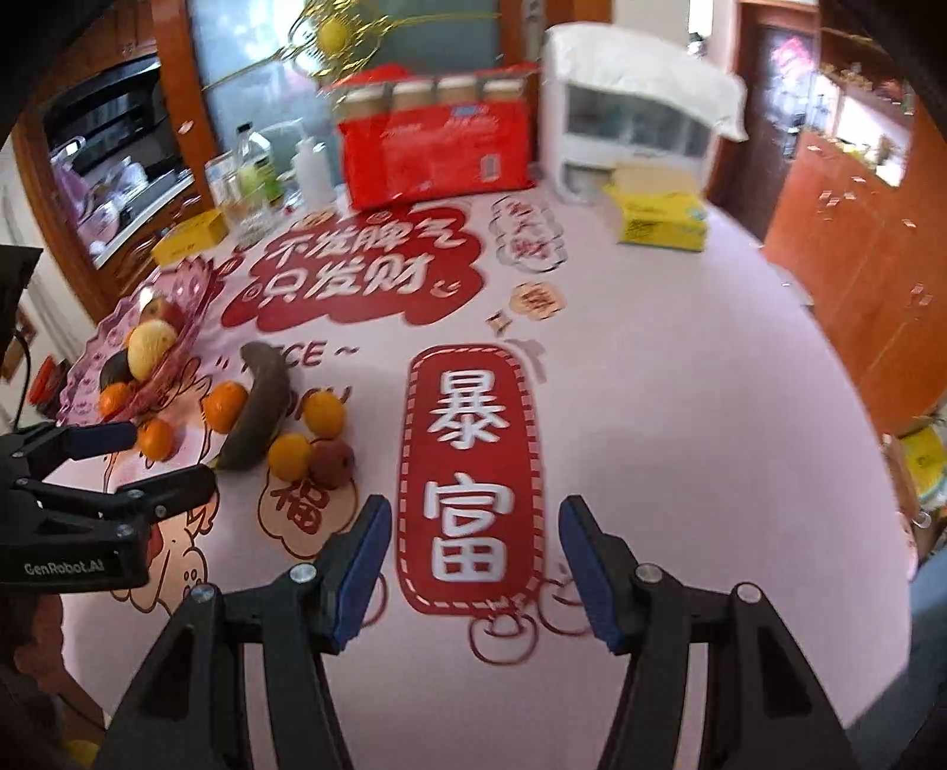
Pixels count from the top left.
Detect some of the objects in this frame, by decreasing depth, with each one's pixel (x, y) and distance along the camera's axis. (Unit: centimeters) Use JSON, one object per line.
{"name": "clear plastic bottle", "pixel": [311, 164], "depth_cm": 45.8}
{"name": "clear plastic bottle", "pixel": [256, 169], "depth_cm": 45.4}
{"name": "red plastic package", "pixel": [435, 151], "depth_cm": 42.1}
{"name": "yellow tissue pack", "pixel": [649, 202], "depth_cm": 37.1}
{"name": "yellow box", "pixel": [677, 221], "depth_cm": 36.2}
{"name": "orange fruit", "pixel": [325, 413], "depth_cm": 24.0}
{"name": "orange fruit", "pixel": [222, 407], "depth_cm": 23.6}
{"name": "orange fruit", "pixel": [289, 457], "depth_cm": 21.7}

